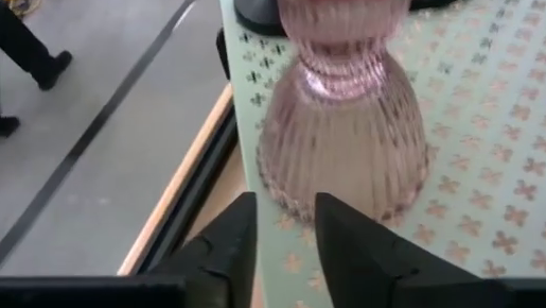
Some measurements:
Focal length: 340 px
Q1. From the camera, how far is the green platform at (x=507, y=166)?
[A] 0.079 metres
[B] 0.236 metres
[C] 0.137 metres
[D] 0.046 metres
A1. [C] 0.137 metres

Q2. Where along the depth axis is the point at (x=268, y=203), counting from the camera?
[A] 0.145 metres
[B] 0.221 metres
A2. [A] 0.145 metres

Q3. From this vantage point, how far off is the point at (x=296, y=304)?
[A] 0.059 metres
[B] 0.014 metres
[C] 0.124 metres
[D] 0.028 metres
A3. [C] 0.124 metres

